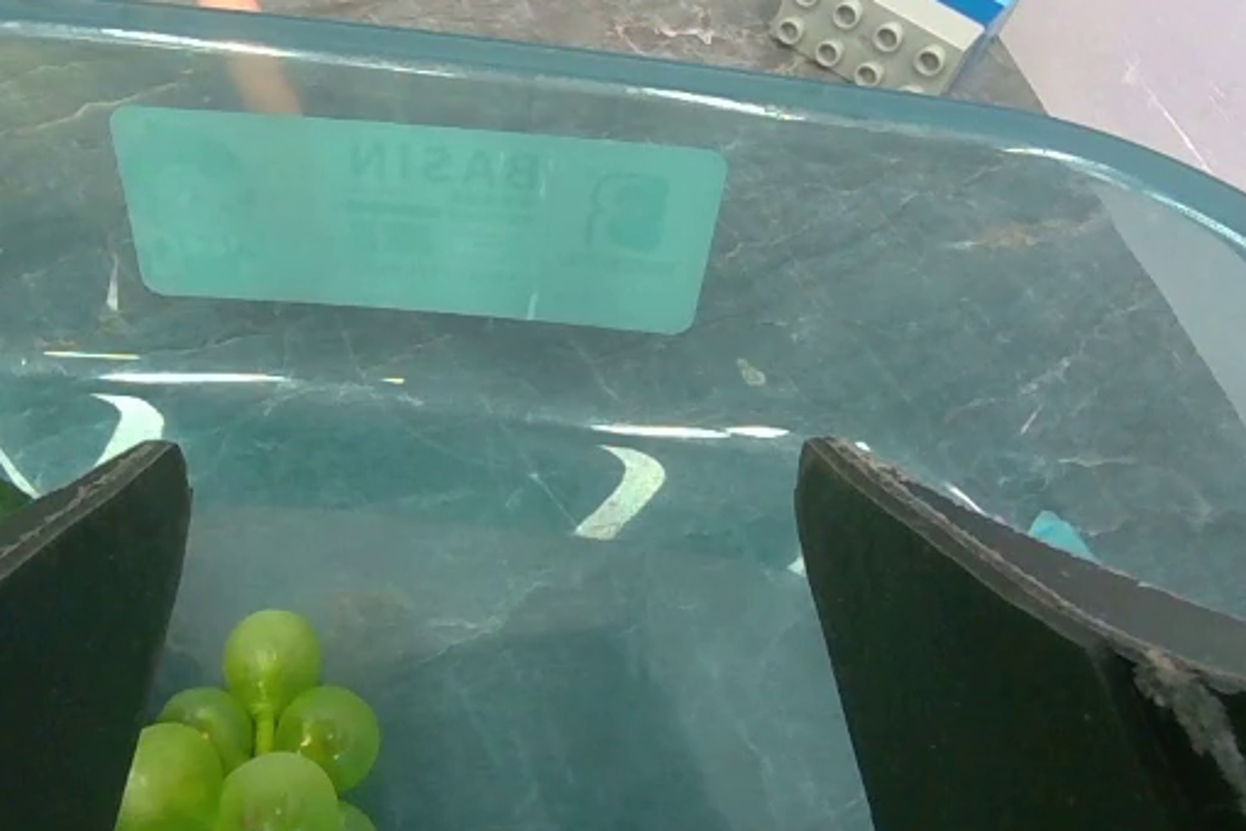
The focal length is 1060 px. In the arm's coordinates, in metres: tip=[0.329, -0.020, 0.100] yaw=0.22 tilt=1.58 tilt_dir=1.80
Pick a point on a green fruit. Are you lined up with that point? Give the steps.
Green fruit: pixel (172, 783)
Going straight down, the gripper lands at: (426, 699)
Offset right in the image ≈ -0.042 m
Offset up in the image ≈ -0.032 m
Image right, in the arm's axes = (cos(yaw), sin(yaw)) = (cos(0.22), sin(0.22)) = (0.976, 0.218)
Image up, in the arm's axes = (-sin(yaw), cos(yaw)) = (-0.218, 0.976)
Move = offset right × image right + offset up × image up = -0.042 × (0.976, 0.218) + (-0.032) × (-0.218, 0.976) = (-0.034, -0.040) m
New position = tip + move = (0.329, -0.020) + (-0.034, -0.040) = (0.295, -0.060) m
Length of the move = √((-0.034)² + (-0.040)²) = 0.052 m
Lined up (within 0.02 m)? 0.052 ≥ 0.02, so no
